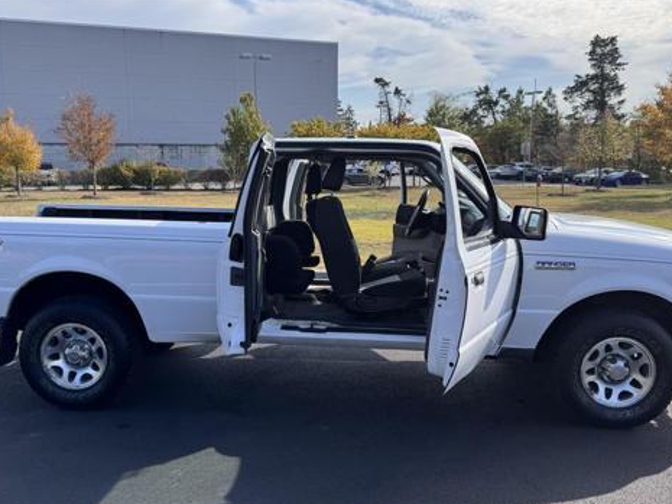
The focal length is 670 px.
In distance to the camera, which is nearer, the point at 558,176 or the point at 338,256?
the point at 338,256

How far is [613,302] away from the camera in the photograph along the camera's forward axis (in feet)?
14.9

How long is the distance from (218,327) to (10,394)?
6.38 ft

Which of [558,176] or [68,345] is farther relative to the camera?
[558,176]

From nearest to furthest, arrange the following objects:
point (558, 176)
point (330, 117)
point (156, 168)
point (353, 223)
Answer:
point (353, 223) → point (156, 168) → point (558, 176) → point (330, 117)

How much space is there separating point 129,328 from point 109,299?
27 centimetres

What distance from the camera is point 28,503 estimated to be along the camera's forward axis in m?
3.42

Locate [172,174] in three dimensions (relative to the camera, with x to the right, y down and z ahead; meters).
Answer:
(-9.46, -4.52, 38.36)

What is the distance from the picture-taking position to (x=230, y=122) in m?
35.1

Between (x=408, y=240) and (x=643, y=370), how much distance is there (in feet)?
6.77

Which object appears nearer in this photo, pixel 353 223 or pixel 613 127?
pixel 353 223

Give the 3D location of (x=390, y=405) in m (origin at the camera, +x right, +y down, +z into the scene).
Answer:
(0.40, 1.13, 4.95)

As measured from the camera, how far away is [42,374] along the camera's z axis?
463cm

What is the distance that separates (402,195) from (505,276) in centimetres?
220

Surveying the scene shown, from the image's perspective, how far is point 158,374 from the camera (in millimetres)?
5569

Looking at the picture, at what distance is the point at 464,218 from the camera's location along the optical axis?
4.73 meters

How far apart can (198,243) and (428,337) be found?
1684 millimetres

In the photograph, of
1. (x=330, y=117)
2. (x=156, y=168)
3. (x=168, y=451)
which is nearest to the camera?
(x=168, y=451)

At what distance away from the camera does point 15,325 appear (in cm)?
475

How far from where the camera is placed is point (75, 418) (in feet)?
15.0

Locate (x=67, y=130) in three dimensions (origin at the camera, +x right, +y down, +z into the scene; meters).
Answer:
(-13.39, -6.05, 32.78)

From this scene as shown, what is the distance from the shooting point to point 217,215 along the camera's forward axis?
5891mm

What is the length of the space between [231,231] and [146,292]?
0.82 m
